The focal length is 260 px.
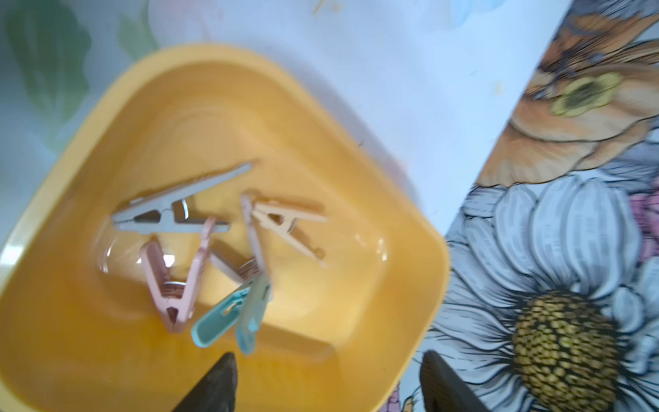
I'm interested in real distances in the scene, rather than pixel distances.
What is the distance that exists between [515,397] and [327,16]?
0.353 m

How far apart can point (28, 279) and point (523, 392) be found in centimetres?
36.3

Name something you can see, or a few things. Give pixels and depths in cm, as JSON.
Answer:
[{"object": "yellow bin", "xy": [86, 140], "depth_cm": 8.5}]

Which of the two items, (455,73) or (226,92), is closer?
(226,92)

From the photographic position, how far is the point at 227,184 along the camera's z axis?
6.68 inches

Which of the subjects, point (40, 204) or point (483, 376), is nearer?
point (40, 204)

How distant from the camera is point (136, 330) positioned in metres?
0.149

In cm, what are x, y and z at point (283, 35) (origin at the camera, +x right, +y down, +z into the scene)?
(-3.0, -10.3, 17.1)

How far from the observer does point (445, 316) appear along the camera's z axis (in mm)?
325

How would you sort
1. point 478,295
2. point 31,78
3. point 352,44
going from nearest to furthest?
1. point 31,78
2. point 352,44
3. point 478,295

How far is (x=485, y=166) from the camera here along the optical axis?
38.6 centimetres

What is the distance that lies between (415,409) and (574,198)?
29.1 centimetres

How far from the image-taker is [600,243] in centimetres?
25.7

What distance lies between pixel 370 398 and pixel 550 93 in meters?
0.436

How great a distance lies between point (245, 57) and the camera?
10.3 cm

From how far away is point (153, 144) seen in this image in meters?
0.145

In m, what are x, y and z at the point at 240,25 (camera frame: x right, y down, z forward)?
(-0.053, -0.101, 0.158)

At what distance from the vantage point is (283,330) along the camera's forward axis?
220 mm
